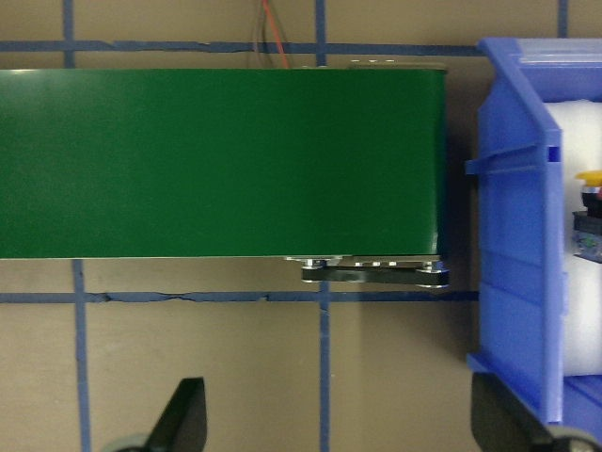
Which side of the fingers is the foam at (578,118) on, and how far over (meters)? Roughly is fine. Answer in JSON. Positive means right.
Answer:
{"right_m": 0.24}
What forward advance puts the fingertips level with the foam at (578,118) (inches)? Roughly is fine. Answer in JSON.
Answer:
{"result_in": 10}
